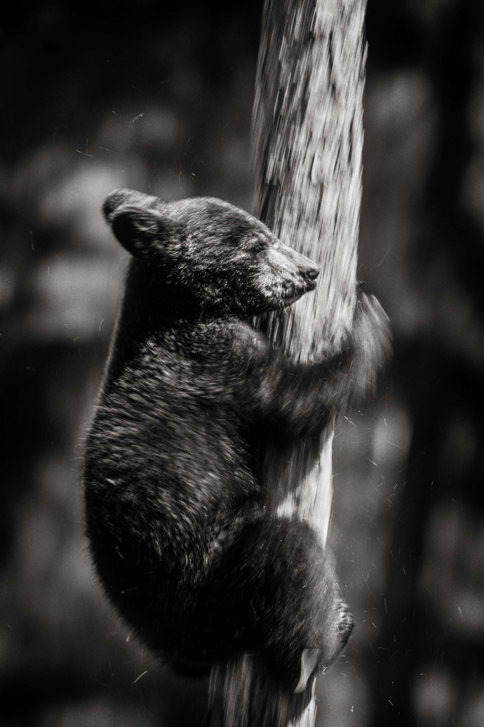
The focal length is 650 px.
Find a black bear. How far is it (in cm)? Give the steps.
Pixel: (211, 440)
Endpoints: (201, 200), (222, 658)
Size in the image = √((222 - 201)² + (658 - 200)²) = 458 px
Real size ≈ 50.0 cm
Distance = focal length × real size / size in the image = 650 × 50.0 / 458 = 71.0 cm
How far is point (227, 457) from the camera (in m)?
0.71
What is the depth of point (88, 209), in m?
0.76
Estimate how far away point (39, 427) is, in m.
0.76
